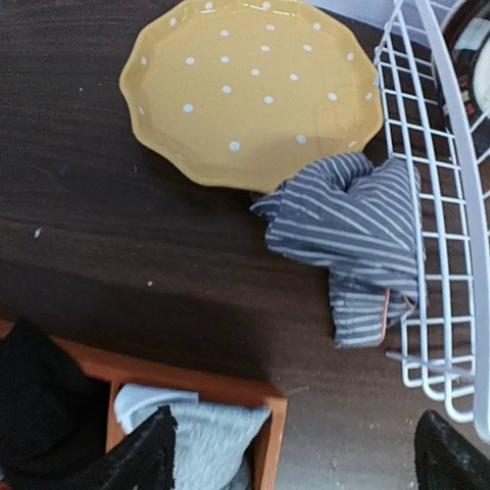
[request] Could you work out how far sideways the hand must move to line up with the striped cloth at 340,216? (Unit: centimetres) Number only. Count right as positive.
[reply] 2.2
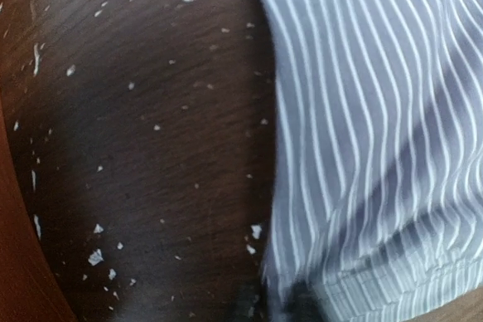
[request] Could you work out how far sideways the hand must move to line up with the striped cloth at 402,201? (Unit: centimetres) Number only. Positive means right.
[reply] 4.5
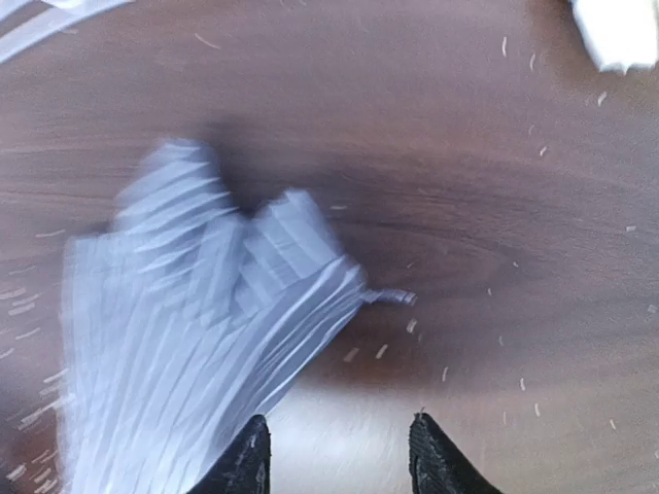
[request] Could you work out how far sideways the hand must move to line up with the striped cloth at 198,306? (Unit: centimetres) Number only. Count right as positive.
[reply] -6.4
